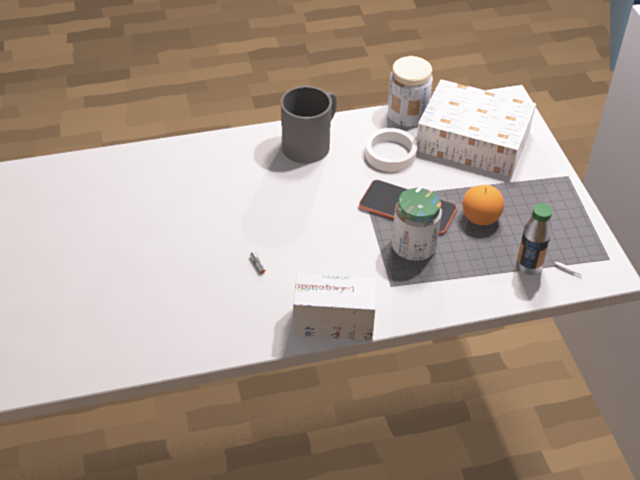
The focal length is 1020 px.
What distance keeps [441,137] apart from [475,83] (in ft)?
4.874

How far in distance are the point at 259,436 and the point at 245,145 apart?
782 millimetres

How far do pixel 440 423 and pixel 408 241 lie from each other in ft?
2.801

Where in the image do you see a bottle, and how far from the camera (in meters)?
(535, 240), 1.628 meters

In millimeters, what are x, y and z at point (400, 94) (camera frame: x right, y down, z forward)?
(148, -268, 1885)

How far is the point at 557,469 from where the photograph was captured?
2316 millimetres

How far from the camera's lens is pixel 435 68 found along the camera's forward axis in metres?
3.323

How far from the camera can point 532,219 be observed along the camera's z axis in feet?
5.306

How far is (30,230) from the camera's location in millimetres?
1740

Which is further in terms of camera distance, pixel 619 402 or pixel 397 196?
pixel 619 402

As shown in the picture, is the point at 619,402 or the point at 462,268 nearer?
the point at 462,268

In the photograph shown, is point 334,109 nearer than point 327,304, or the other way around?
point 327,304

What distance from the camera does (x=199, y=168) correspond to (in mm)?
1853

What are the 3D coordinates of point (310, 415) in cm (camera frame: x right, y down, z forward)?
(-2.2, 41.2, 240.4)

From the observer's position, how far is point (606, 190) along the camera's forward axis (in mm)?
2205

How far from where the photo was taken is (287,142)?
6.063 ft

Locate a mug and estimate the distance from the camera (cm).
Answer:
[306, 131], 181.0 cm

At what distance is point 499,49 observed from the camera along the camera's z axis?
340.0cm

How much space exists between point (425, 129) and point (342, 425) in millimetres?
841
